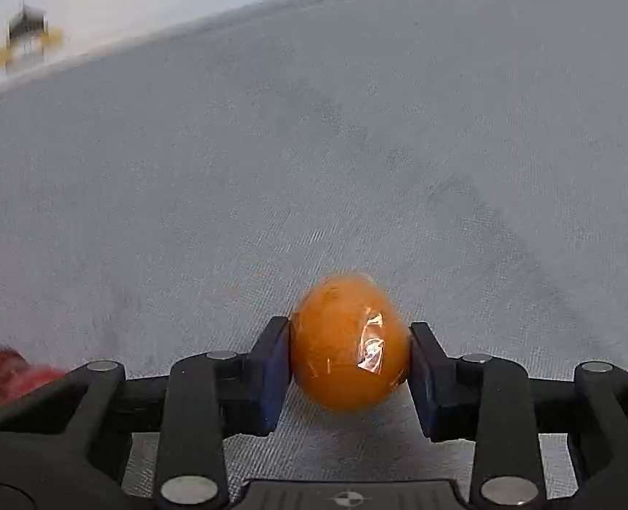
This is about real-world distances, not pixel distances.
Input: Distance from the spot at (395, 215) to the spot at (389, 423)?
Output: They're about 92 millimeters apart.
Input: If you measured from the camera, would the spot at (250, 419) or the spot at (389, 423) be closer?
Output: Going with the spot at (250, 419).
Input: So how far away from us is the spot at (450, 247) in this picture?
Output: Somewhere near 210 millimeters.
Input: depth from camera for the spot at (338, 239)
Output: Roughly 214 millimeters from the viewpoint.
